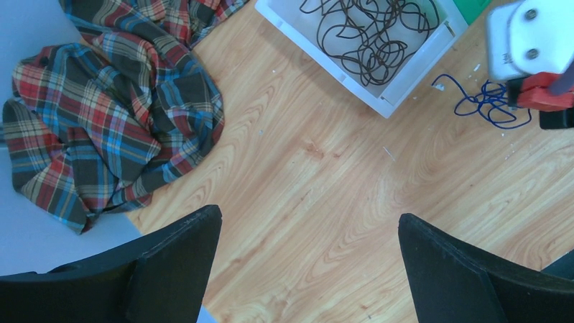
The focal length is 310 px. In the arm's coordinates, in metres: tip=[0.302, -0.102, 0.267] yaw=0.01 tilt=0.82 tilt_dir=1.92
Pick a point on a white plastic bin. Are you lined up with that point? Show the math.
White plastic bin: at (428, 54)
Going straight down, the gripper lands at: (380, 169)
Gap right in the picture: about 0.050 m
Gap up in the picture: about 0.125 m
Picture right, in the arm's axes = (cos(yaw), sin(yaw)) = (cos(0.01), sin(0.01)) = (1.000, 0.010)
Picture up, in the arm's axes = (-sin(yaw), cos(yaw)) = (-0.010, 1.000)
Move = gap right * picture right + gap up * picture up = 0.050 * (1.000, 0.010) + 0.125 * (-0.010, 1.000) = (0.049, 0.126) m
New position = tip + move = (0.302, -0.102) + (0.049, 0.126) = (0.351, 0.024) m
Distance to move = sqrt(0.049^2 + 0.126^2) = 0.135 m
Lined up (within 0.02 m)? 0.135 >= 0.02, so no
